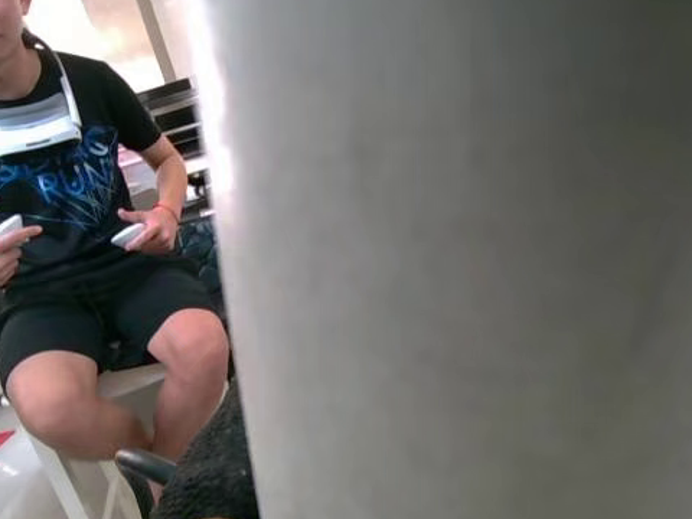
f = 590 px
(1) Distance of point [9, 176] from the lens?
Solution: Around 1100 mm.
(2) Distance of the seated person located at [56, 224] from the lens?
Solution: Around 1135 mm.
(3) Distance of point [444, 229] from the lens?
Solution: Around 43 mm.
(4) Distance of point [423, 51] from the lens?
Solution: Around 39 mm.
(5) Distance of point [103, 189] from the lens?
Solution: Around 1167 mm.
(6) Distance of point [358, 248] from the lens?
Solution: Around 45 mm.
